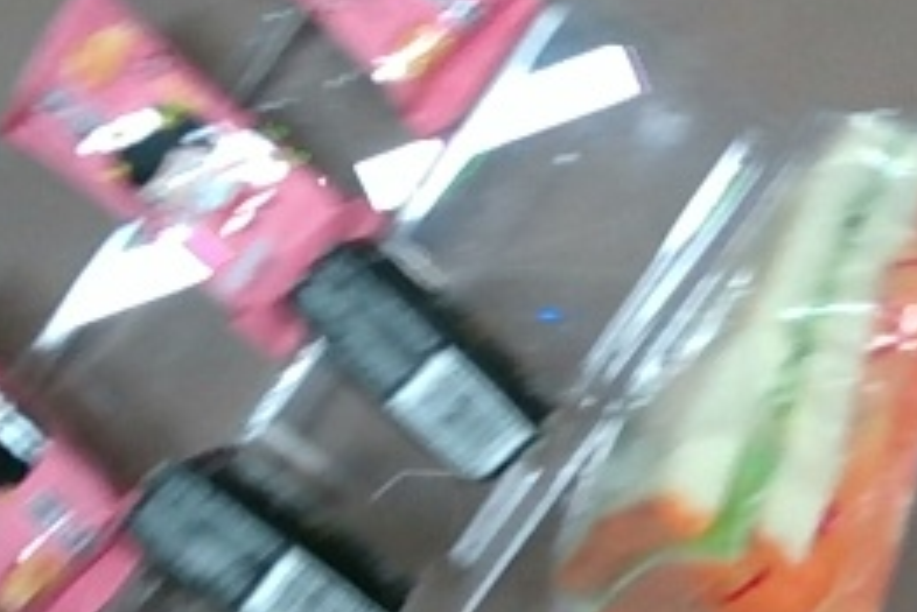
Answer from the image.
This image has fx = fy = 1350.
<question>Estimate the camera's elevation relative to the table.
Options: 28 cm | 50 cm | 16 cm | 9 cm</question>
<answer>50 cm</answer>
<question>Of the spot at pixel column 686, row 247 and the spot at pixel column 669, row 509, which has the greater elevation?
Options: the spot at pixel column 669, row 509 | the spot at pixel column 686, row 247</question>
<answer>the spot at pixel column 669, row 509</answer>
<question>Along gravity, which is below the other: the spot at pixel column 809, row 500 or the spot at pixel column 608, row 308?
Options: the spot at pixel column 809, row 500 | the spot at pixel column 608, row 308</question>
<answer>the spot at pixel column 608, row 308</answer>
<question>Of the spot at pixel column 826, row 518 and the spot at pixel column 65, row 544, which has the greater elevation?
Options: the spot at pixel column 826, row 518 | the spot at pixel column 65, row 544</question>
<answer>the spot at pixel column 826, row 518</answer>
